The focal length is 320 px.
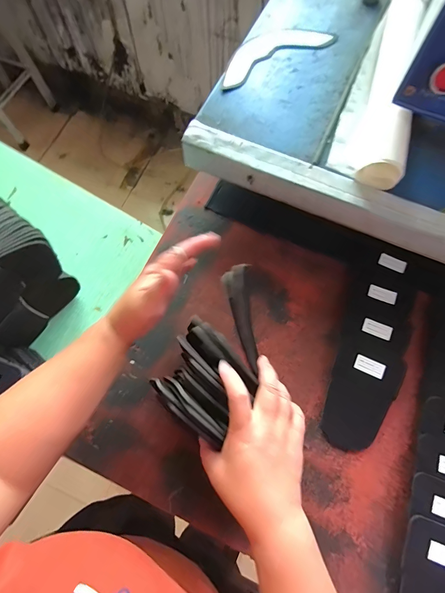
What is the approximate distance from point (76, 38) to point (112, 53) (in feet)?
0.507

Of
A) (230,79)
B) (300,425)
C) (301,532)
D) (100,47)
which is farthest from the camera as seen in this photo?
(100,47)

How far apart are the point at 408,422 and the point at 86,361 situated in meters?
0.429

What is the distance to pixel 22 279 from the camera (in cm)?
47.2

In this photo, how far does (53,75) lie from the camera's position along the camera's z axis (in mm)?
1629

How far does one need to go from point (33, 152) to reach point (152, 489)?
5.944ft

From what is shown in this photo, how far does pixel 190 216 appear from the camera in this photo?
54.6cm

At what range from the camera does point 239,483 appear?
0.965 ft

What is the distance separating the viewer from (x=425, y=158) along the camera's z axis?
1.376ft

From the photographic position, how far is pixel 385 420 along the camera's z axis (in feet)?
1.461

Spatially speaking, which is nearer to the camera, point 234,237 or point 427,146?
point 427,146

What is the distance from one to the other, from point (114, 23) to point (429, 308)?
1.476 metres

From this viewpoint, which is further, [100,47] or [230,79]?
[100,47]

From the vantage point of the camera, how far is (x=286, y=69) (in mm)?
483

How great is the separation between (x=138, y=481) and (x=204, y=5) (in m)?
1.346

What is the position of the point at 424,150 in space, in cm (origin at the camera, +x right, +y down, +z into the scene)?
(26.3, -18.9, 42.0)

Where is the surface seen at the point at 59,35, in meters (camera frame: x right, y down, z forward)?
(-0.692, -1.109, 1.373)

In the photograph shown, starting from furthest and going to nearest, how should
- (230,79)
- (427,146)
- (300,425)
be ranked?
(230,79)
(427,146)
(300,425)

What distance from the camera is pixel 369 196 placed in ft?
1.338

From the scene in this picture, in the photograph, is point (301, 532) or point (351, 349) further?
point (351, 349)

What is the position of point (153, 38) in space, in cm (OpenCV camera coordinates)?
(-26.0, -97.3, 122.2)

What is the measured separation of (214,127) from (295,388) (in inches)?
15.11

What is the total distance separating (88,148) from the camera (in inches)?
60.59
